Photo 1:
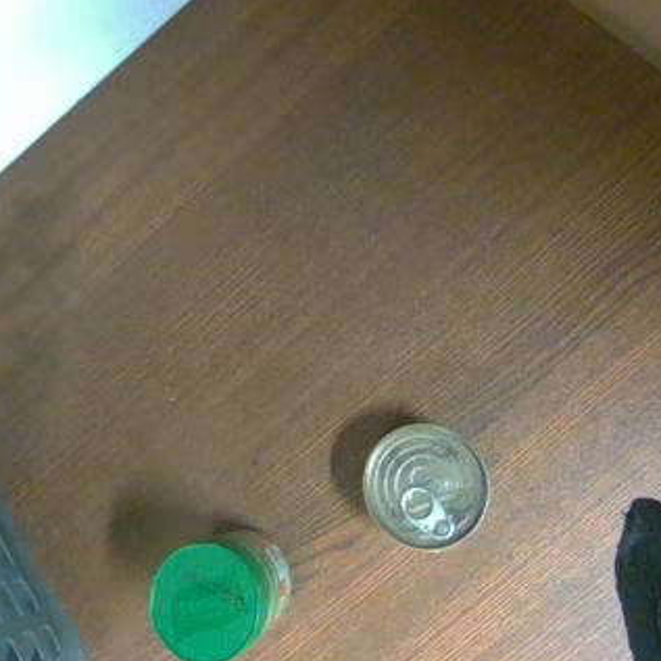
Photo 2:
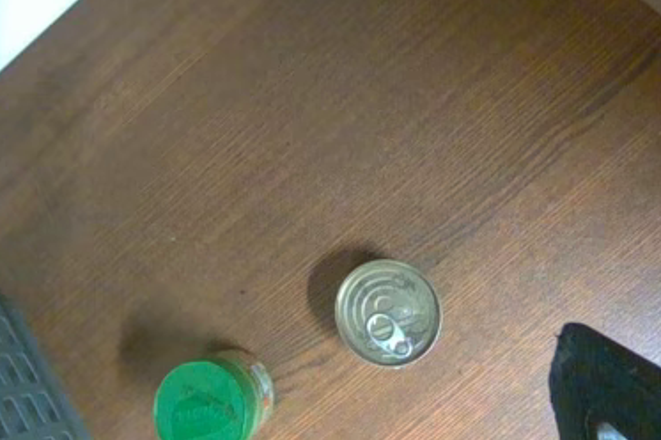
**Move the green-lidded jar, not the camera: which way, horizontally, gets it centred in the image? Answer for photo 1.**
right

